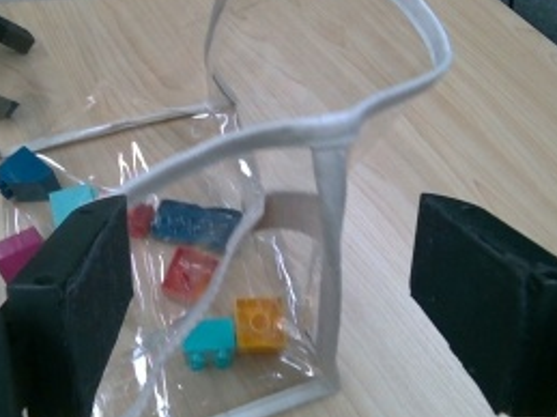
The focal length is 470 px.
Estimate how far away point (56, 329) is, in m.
0.07
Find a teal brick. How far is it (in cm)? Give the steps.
Location: (209, 342)
Edge pixels: (183, 346), (234, 341)
Size in pixels = sqrt((234 - 183)**2 + (346 - 341)**2) = 51 px
Real size ~ 3.1 cm
Distance from the camera = focal length * real size / size in pixels = 470 * 3.1 / 51 = 28.6 cm
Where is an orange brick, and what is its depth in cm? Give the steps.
Location: (261, 323)
Edge pixels: (261, 297), (261, 353)
Size in pixels = 353 - 297 = 56 px
Real size ~ 3.4 cm
Distance from the camera = focal length * real size / size in pixels = 470 * 3.4 / 56 = 28.5 cm
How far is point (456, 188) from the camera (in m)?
0.37
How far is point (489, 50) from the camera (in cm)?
44.6
